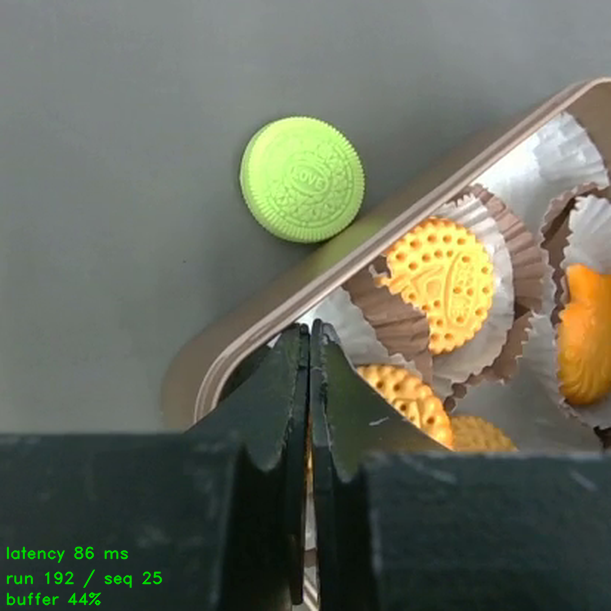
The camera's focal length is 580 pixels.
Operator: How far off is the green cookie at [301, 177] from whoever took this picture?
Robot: The camera is 20.1 cm from the green cookie at [301, 177].
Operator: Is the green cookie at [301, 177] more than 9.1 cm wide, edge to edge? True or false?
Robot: false
